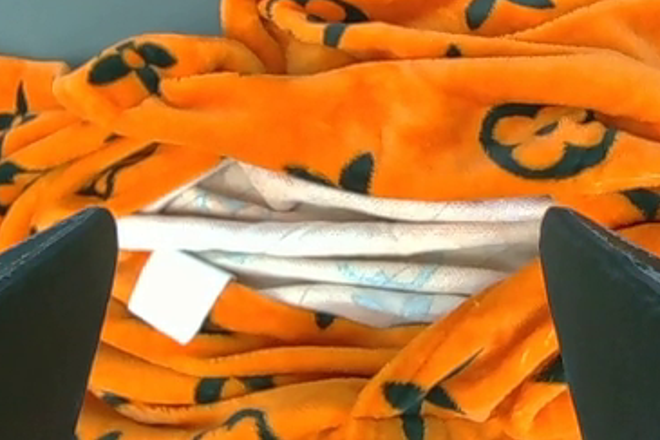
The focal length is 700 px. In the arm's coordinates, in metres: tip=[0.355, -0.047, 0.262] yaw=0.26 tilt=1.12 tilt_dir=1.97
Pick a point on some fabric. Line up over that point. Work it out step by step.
Fabric: pixel (490, 49)
Going straight down, the gripper lands at: (458, 258)
Error right in the image ~ 0.023 m
Error up in the image ~ 0.094 m
Image right, in the arm's axes = (cos(yaw), sin(yaw)) = (cos(0.26), sin(0.26)) = (0.966, 0.257)
Image up, in the arm's axes = (-sin(yaw), cos(yaw)) = (-0.257, 0.966)
Move = error right * image right + error up * image up = 0.023 * (0.966, 0.257) + 0.094 * (-0.257, 0.966) = (-0.002, 0.097) m
Target = tip + move = (0.355, -0.047) + (-0.002, 0.097) = (0.353, 0.050) m
Length of the move = sqrt((-0.002)**2 + 0.097**2) = 0.097 m
Lined up already (within 0.02 m)? 0.097 >= 0.02, so no
